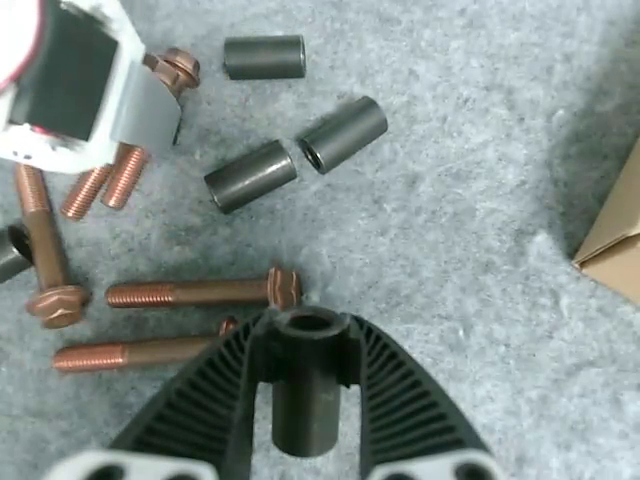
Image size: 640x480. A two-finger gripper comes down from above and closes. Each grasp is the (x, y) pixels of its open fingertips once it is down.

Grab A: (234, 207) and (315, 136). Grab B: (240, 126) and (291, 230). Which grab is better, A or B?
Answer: B

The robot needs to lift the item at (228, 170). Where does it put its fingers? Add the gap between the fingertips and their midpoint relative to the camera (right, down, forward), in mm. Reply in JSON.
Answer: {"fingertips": [[232, 145], [276, 221]], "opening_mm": 40, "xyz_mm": [-32, -24, 184]}

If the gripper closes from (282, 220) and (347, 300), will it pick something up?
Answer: No

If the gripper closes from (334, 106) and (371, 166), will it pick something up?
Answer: Yes

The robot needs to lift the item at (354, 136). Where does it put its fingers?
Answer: [[316, 108], [375, 174]]

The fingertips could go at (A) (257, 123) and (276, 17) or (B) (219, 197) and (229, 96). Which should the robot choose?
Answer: A

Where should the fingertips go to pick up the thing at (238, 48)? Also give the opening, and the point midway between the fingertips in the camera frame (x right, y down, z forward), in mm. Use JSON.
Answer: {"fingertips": [[264, 105], [270, 33]], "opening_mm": 38, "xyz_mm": [-29, -76, 201]}

